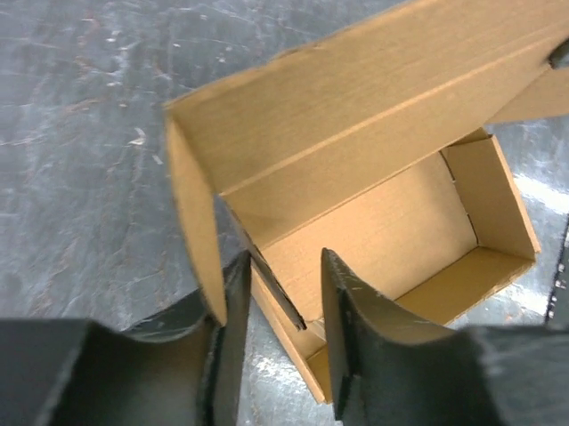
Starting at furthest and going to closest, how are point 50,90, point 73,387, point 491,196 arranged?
point 491,196, point 50,90, point 73,387

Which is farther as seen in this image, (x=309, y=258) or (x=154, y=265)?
(x=309, y=258)

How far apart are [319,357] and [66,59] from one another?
26.6 centimetres

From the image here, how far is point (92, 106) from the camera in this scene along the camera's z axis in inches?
9.13

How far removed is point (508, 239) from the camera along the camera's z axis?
10.24 inches

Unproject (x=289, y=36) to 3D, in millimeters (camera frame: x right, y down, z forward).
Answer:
(4, -138, 270)

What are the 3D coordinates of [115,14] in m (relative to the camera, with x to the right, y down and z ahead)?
(-0.117, -0.137, 0.240)

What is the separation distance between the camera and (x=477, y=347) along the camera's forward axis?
1.30 inches

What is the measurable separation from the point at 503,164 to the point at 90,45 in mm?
294

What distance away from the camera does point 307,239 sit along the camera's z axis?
0.254 meters

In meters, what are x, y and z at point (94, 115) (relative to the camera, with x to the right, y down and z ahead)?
(-0.126, -0.065, 0.232)

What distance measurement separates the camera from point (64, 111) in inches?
8.96

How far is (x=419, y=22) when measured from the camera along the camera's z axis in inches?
3.56

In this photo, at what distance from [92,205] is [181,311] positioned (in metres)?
0.177

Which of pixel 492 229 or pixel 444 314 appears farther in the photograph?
pixel 492 229

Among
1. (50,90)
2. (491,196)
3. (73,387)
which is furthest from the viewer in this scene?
(491,196)

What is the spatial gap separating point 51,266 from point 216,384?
191 mm

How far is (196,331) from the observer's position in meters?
0.066

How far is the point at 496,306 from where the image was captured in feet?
0.970

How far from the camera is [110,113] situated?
23.4 cm

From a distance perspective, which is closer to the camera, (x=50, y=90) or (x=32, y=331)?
(x=32, y=331)

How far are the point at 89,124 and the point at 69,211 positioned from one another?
0.058 m

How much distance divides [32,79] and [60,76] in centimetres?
1.6
